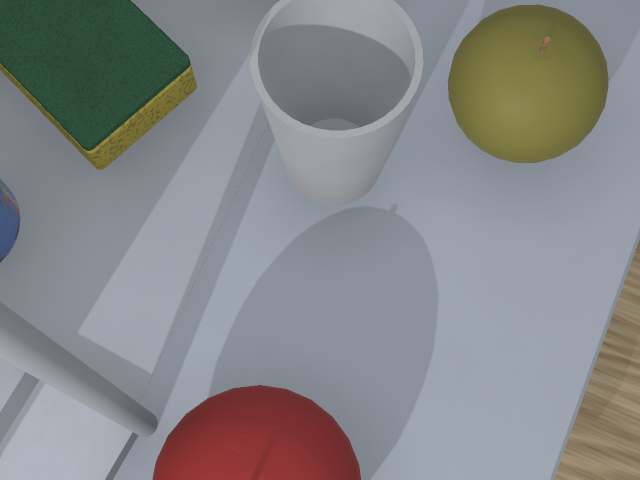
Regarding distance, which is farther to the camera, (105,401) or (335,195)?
(335,195)

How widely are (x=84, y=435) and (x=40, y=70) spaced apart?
16.6cm

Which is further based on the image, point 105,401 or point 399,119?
point 399,119

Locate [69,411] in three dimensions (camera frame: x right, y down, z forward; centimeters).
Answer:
(-10.7, 7.4, 42.8)

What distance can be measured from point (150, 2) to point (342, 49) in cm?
12.9

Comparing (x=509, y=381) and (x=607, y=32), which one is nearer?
(x=509, y=381)

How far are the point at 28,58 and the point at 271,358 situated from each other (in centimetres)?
17.6

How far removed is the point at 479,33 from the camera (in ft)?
1.427

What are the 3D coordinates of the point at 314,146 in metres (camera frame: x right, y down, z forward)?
(-0.002, -0.036, 0.379)

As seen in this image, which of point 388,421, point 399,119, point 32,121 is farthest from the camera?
point 32,121

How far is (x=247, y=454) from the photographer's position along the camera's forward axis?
1.189 feet

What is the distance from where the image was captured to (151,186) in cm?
47.2

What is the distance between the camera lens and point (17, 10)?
0.464 metres

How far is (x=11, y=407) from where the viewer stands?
27.5 cm

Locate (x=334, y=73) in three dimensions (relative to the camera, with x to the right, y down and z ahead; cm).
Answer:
(0.6, -7.3, 44.0)

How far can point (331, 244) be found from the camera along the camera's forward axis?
46.4 centimetres

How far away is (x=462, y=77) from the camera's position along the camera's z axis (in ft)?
1.428

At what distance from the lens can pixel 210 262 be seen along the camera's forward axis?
1.514 ft

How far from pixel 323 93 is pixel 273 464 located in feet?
0.578

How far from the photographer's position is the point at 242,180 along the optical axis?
0.473 m

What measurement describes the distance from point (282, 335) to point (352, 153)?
0.343 feet

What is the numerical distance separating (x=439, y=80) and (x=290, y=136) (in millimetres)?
133

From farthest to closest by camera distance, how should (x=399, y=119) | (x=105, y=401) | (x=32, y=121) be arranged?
(x=32, y=121) > (x=399, y=119) > (x=105, y=401)
